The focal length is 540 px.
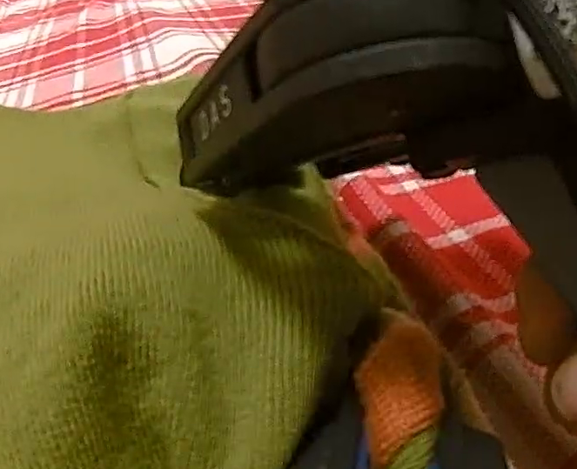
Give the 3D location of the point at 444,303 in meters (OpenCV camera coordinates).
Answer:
(0.062, 0.028, 0.205)

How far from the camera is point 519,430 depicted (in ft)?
0.518

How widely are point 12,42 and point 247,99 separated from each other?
55.8cm

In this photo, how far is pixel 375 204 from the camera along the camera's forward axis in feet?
0.861

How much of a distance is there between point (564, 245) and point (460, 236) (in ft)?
0.508

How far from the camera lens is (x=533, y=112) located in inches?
3.31

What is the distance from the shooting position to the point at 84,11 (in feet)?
1.916

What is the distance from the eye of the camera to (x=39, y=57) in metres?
0.465

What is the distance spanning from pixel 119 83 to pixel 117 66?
39 mm

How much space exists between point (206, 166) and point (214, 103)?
14 millimetres

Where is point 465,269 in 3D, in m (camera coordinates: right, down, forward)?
(0.076, 0.015, 0.219)

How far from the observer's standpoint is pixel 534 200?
0.301 feet

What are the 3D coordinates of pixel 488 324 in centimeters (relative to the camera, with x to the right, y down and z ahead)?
(7.6, 3.5, 19.2)

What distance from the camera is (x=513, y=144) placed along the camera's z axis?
89 millimetres

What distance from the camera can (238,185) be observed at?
12.6 centimetres

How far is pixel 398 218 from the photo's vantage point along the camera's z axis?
0.246 m
